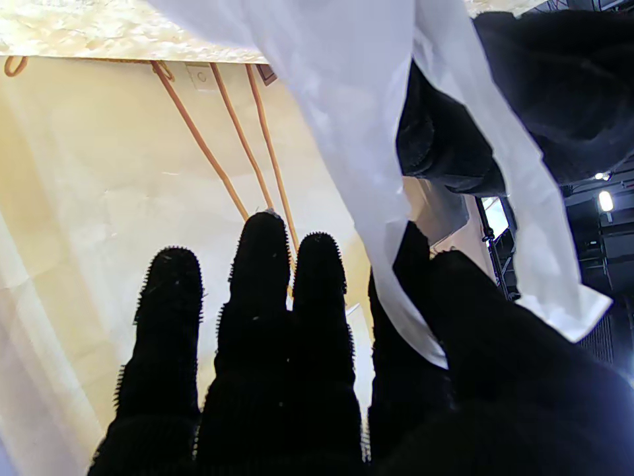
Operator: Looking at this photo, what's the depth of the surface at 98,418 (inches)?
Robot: Approx. 12.8 in
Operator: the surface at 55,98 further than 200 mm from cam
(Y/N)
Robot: Y
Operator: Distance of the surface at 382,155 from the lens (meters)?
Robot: Approx. 0.088 m
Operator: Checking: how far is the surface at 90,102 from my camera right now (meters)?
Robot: Approx. 0.406 m
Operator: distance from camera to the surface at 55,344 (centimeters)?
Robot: Approx. 32.1 cm
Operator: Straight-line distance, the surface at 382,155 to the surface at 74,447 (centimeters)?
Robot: Approx. 36.3 cm
